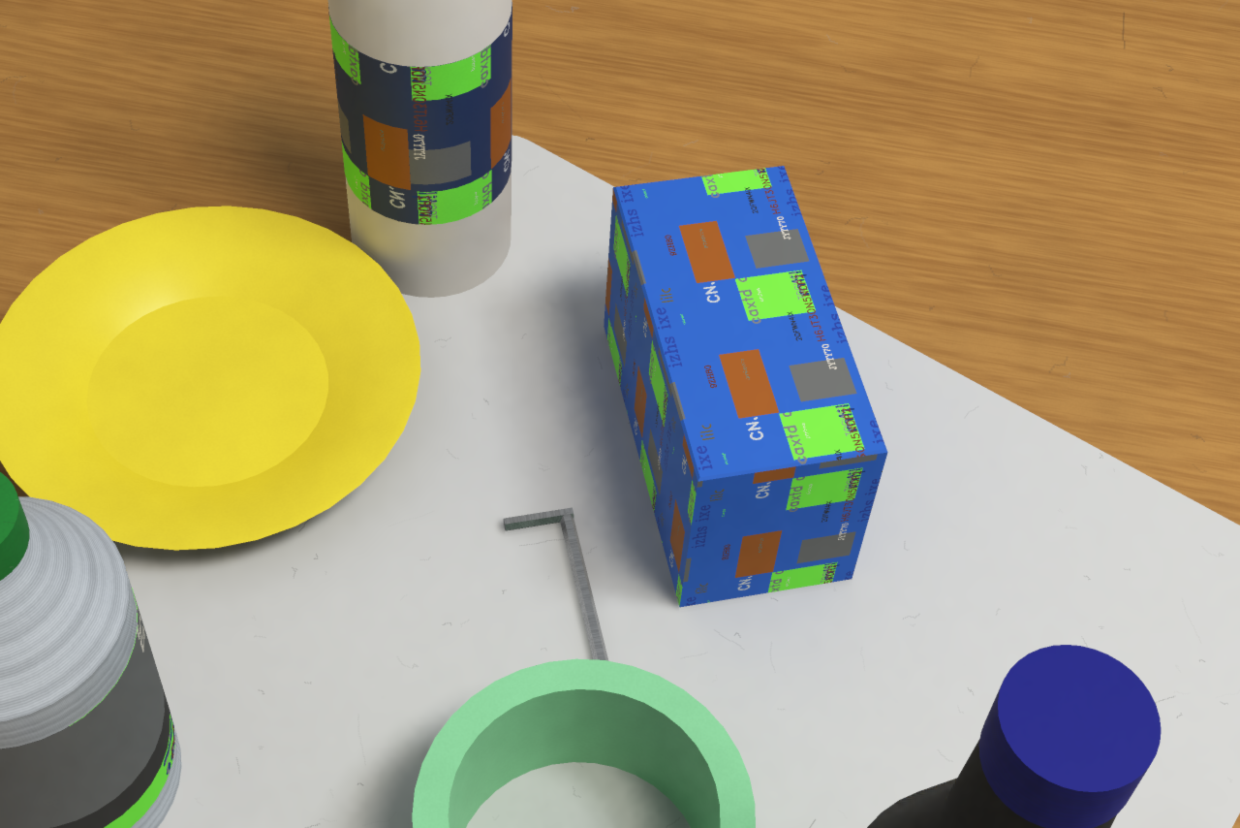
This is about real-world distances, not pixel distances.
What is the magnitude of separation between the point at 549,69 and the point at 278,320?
169mm

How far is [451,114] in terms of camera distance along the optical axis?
62.4cm

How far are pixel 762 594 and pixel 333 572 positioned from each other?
14.2 cm

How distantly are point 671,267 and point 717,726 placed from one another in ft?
0.502

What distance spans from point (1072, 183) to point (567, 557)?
26.8 centimetres

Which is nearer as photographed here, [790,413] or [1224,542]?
[790,413]

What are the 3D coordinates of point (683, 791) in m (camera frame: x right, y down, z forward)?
(0.019, 0.114, 0.570)

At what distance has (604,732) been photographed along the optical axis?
571 millimetres

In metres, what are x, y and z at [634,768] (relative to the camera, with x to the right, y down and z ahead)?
(0.004, 0.109, 0.584)

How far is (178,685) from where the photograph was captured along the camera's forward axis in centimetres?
59.8

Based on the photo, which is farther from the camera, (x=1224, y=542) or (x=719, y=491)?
(x=1224, y=542)

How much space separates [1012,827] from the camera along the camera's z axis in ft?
1.176

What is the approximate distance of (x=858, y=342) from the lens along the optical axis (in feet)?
2.275

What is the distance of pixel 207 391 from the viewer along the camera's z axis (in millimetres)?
661

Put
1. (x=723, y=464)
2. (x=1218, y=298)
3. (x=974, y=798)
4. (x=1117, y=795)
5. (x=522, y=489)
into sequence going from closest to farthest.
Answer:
(x=1117, y=795) → (x=974, y=798) → (x=723, y=464) → (x=522, y=489) → (x=1218, y=298)

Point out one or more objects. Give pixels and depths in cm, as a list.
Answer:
- hex key (575, 566): 62.6 cm
- box (738, 386): 58.4 cm

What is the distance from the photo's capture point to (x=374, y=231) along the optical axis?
26.60 inches

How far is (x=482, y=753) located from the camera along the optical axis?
0.552 meters
